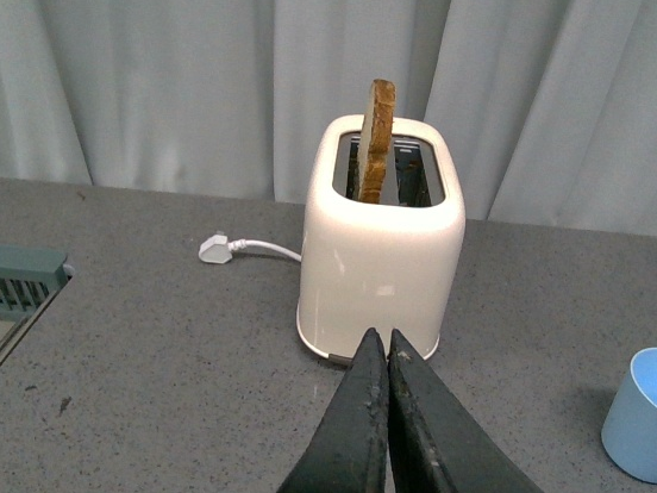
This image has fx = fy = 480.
Input: I need to know: is point (340, 88) over 100 cm from the camera? (yes/no)
Output: no
Input: Distance of point (649, 214) from the lens (cm)? Digits only.
Output: 66
Input: What's the distance to point (312, 32) from the camera position (cm)? Digits only.
Output: 54
Input: How far into the scene is point (227, 101), counting from the camera (cm)? Digits only.
Output: 61
Input: Please report the distance between the lens and point (582, 378). (in cm) Digits only.
Output: 45
